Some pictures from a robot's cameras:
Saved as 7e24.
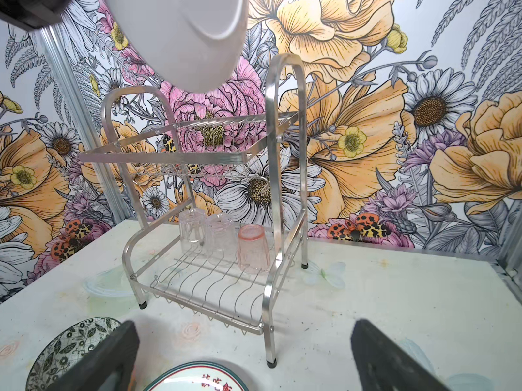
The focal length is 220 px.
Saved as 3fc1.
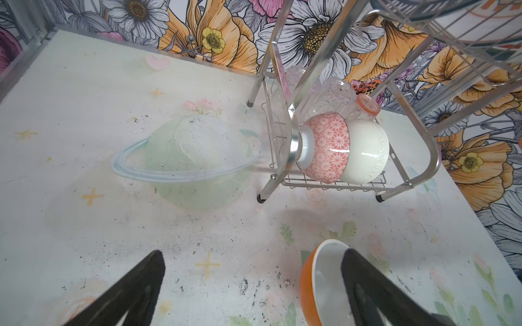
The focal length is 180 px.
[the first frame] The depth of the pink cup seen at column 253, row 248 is 43cm.
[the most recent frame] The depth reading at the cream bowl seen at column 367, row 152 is 29cm.
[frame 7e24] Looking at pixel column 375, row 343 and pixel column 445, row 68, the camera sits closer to pixel column 375, row 343.
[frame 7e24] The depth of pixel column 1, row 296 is 54cm.
